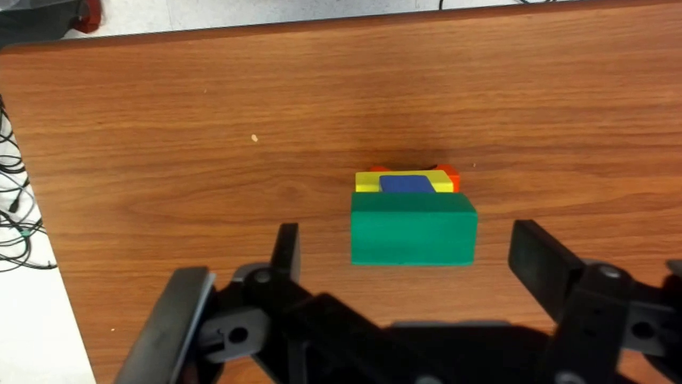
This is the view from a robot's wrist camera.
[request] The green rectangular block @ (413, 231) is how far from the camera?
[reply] Looking through the camera, the green rectangular block @ (413, 231) is about 0.189 metres away.
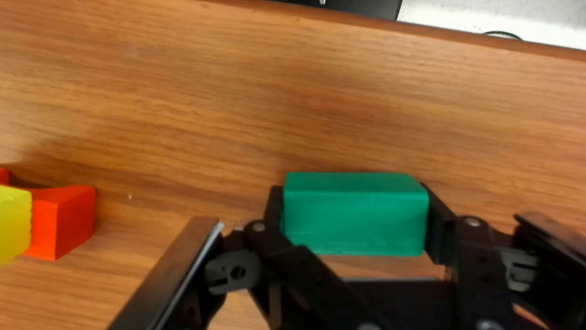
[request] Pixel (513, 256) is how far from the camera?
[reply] Looking through the camera, pixel (513, 256) is about 0.114 metres away.
